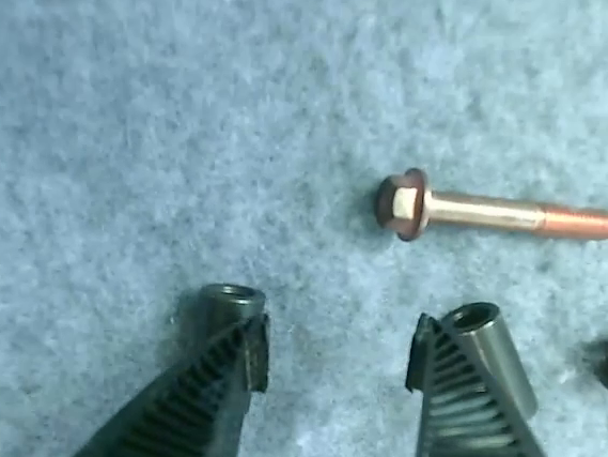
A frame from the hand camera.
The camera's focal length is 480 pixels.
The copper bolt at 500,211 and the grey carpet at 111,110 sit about 11.0 centimeters from each other.
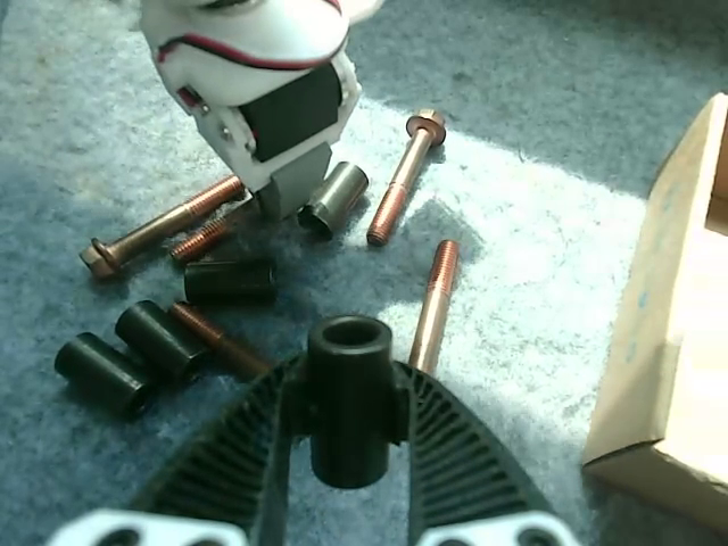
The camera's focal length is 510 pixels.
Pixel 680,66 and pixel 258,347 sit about 27.8 centimeters from each other.
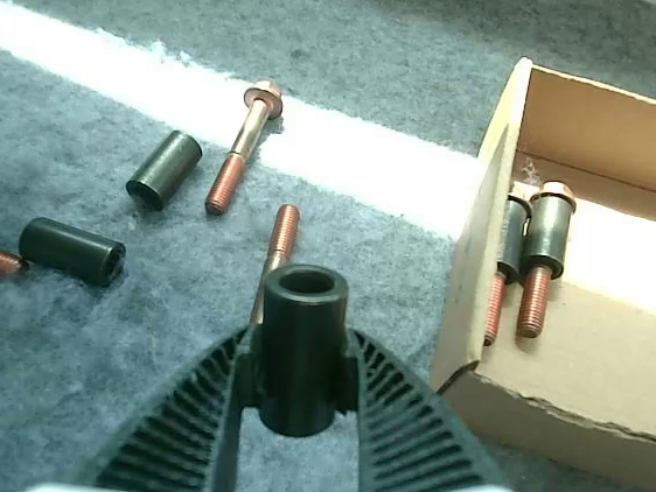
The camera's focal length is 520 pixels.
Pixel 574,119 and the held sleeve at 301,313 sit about 19.3 centimeters from each other.
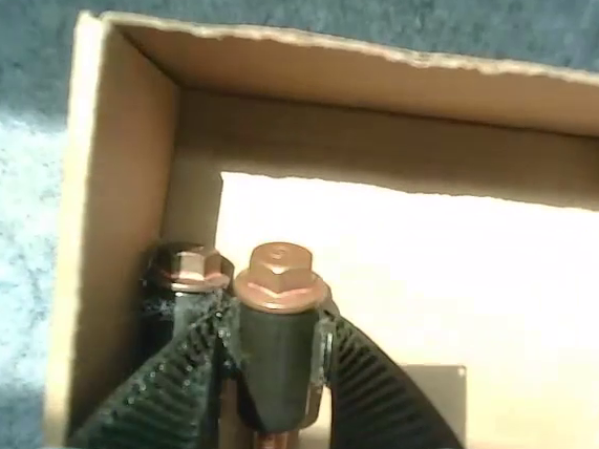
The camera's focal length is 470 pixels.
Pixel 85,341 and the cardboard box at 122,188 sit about 3.0 centimeters from each other.
